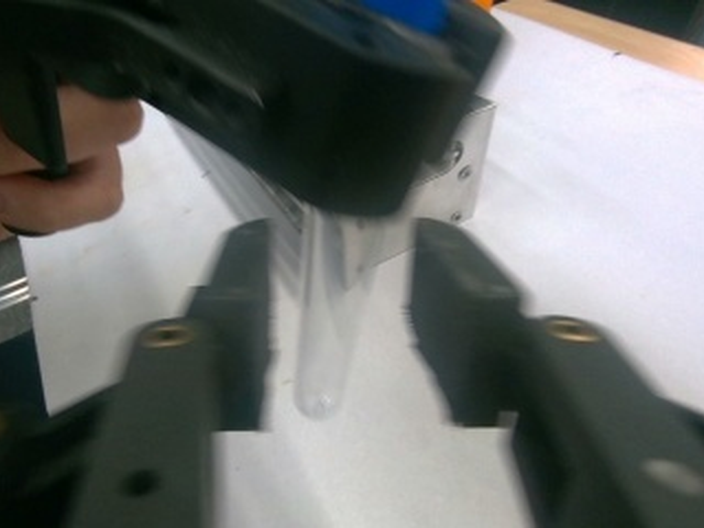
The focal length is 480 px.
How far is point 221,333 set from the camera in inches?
3.02

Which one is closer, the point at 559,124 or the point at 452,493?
the point at 452,493

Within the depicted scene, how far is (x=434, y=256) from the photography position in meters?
0.095

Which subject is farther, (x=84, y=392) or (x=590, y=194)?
(x=590, y=194)

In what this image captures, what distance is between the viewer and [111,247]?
285 millimetres

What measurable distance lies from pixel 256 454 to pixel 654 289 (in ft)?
0.686

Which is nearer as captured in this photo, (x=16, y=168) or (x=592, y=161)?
(x=16, y=168)

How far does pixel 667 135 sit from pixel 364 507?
31.9cm

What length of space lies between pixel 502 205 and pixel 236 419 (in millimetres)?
253

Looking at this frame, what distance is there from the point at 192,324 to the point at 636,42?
561mm

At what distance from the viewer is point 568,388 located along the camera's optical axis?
64 millimetres

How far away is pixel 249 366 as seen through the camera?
0.260 feet

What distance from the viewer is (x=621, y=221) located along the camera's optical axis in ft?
0.942

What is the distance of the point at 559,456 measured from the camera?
0.207 feet

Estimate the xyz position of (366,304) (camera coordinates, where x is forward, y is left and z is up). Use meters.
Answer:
(0.250, -0.007, -0.021)

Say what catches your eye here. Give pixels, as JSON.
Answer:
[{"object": "tube", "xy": [333, 320]}]

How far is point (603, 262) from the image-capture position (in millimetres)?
266

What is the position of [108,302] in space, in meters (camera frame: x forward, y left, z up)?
(0.255, 0.136, -0.022)
